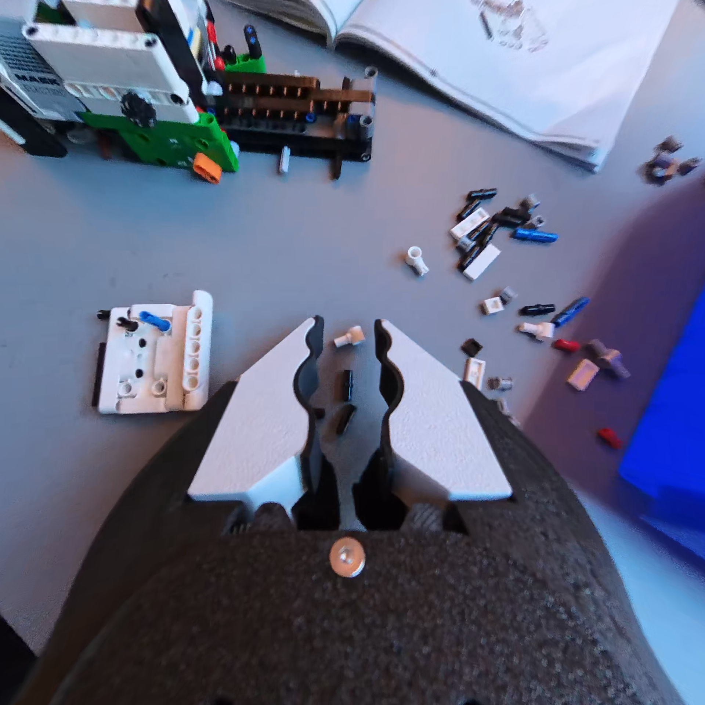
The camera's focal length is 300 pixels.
* **camera range to the spot at pixel (676, 459):** 12.5 cm.
* **the spot at pixel (73, 208) distance to camera:** 17.4 cm.
* **estimated depth of the spot at pixel (220, 306):** 16.4 cm.
* **the spot at pixel (126, 506) depth estimate:** 6.1 cm.
* **deeper of the spot at pixel (66, 299) and the spot at pixel (678, 507):** The spot at pixel (66, 299).
* **the spot at pixel (481, 444) distance from viewpoint:** 7.3 cm.
